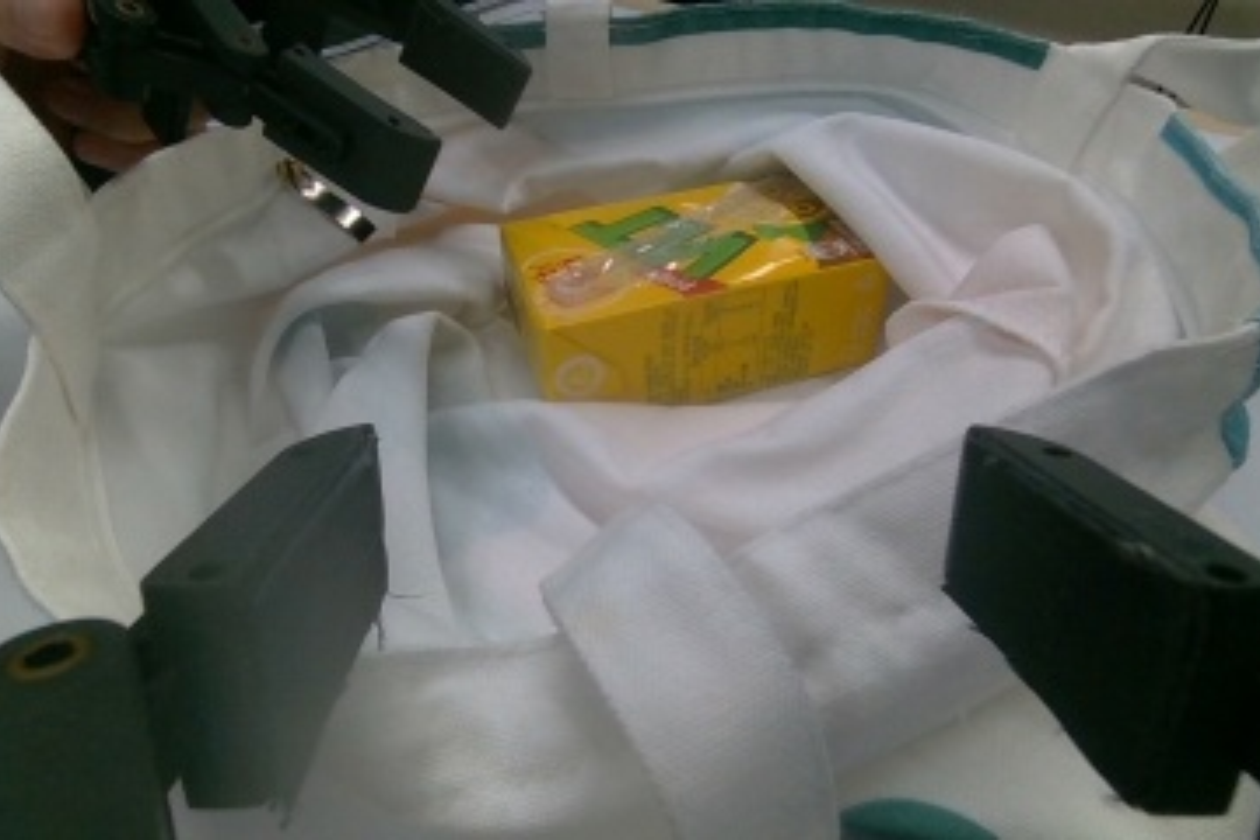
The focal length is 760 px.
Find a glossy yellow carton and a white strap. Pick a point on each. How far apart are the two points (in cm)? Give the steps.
Glossy yellow carton: pixel (698, 295), depth: about 21.3 cm
White strap: pixel (663, 621), depth: about 9.4 cm
Offset in the image plane: about 6.3 cm
Depth offset = 21.3 - 9.4 = 11.9 cm
Distance = sqrt(offset in the image plane^2 + depth offset^2) = sqrt(6.3^2 + 11.9^2) = 13.5 cm
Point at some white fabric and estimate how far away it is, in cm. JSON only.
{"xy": [1086, 327], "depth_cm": 17.2}
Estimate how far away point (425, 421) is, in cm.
20.4
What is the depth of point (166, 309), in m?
0.216
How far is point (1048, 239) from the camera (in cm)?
19.1
